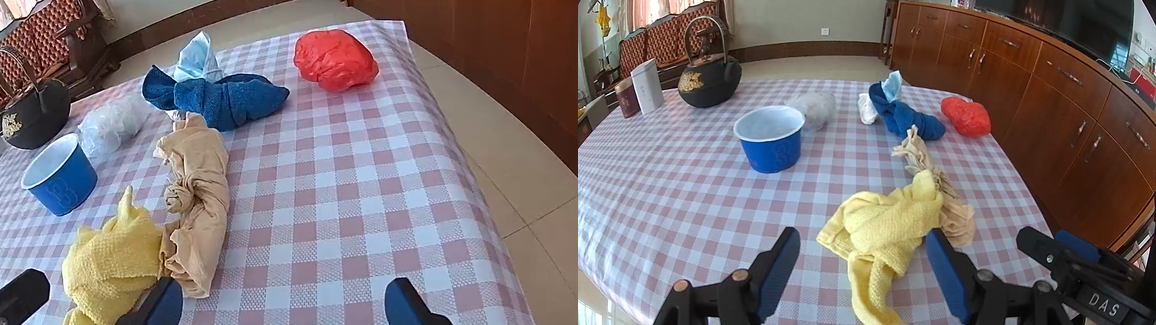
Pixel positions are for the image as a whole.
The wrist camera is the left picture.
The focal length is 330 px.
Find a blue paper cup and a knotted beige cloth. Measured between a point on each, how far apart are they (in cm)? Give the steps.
Blue paper cup: pixel (62, 174), depth ~ 26.5 cm
Knotted beige cloth: pixel (199, 201), depth ~ 21.5 cm
Gap across the image ~ 15.8 cm
Depth gap = 26.5 - 21.5 = 5.0 cm
Total distance = sqrt(gap across the image**2 + depth gap**2) = sqrt(15.8**2 + 5.0**2) = 16.6 cm
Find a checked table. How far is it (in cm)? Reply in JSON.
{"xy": [333, 201], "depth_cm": 21.5}
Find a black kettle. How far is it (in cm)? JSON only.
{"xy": [36, 112], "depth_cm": 40.8}
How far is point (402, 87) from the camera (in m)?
0.286
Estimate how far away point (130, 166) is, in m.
0.315
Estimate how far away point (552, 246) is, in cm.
56.2
